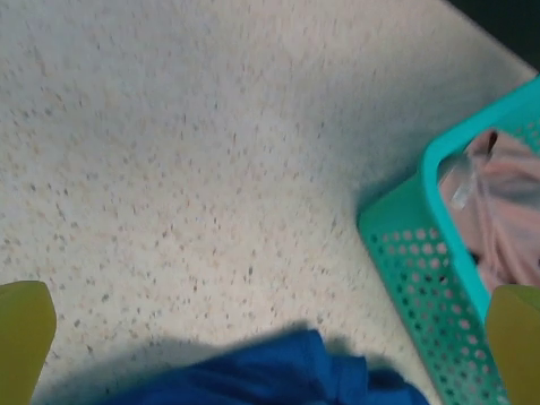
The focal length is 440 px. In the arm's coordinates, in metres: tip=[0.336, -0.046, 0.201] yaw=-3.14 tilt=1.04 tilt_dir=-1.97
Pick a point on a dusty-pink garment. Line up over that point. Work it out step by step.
Dusty-pink garment: pixel (532, 235)
Spot straight below the gripper: (80, 331)
Offset right in the image ≈ 0.361 m
Offset up in the image ≈ 0.088 m
Image right, in the arm's axes = (cos(yaw), sin(yaw)) = (cos(-3.14), sin(-3.14)) = (-1.000, -0.002)
Image up, in the arm's axes = (-sin(yaw), cos(yaw)) = (0.002, -1.000)
Move = offset right × image right + offset up × image up = 0.361 × (-1.000, -0.002) + 0.088 × (0.002, -1.000) = (-0.361, -0.089) m
Goal = tip + move = (0.336, -0.046) + (-0.361, -0.089) = (-0.025, -0.135) m
Distance to move = √((-0.361)² + (-0.089)²) = 0.372 m
Lined up already (within 0.02 m)? 0.372 ≥ 0.02, so no
